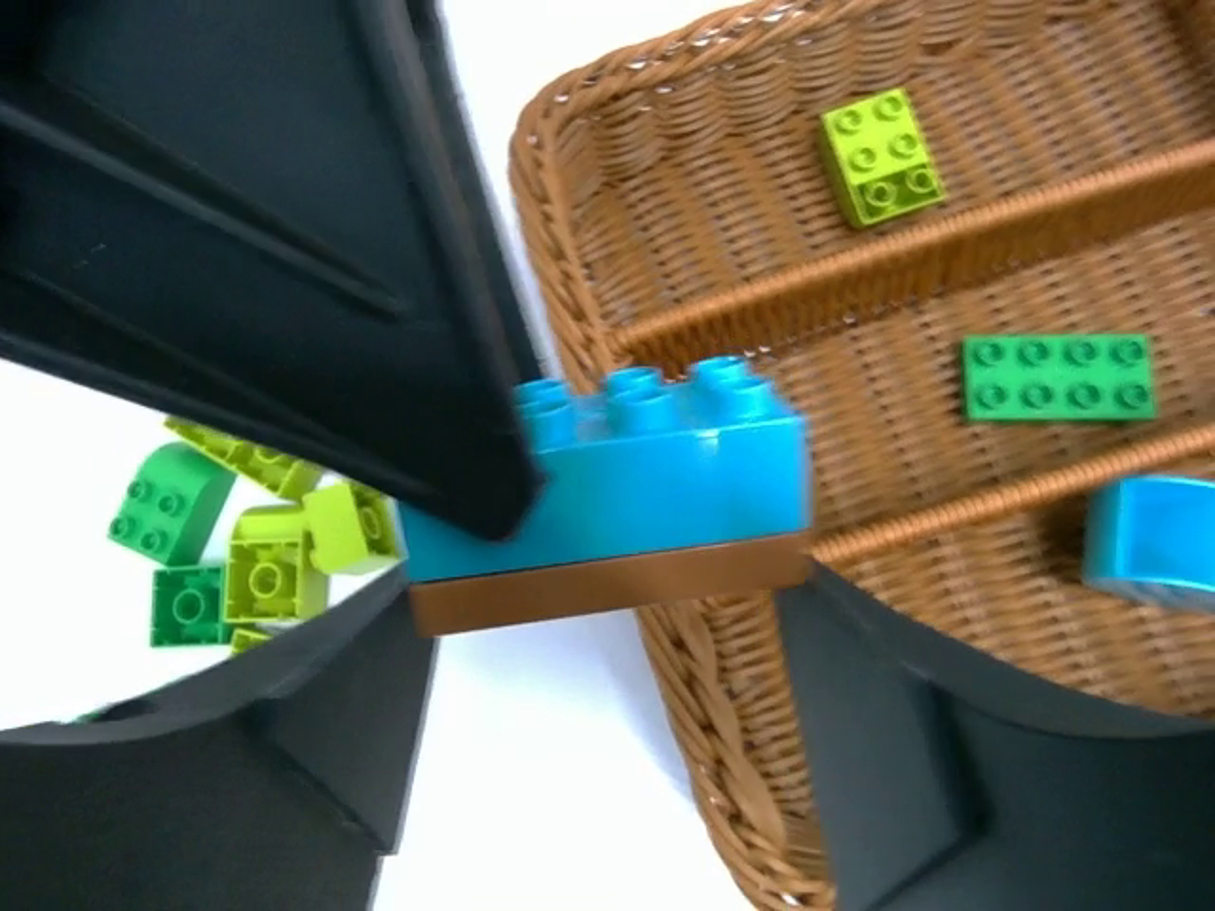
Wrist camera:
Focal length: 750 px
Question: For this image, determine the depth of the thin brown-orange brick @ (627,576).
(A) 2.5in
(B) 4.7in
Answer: (B)

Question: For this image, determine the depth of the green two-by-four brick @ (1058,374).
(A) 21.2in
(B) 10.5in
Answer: (B)

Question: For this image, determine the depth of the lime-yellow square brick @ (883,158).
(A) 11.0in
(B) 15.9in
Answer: (A)

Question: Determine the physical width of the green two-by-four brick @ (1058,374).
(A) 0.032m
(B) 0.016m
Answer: (A)

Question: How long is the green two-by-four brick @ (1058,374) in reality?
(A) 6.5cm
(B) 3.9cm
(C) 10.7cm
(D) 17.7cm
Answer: (A)

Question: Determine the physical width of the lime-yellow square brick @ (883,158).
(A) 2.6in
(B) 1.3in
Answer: (B)

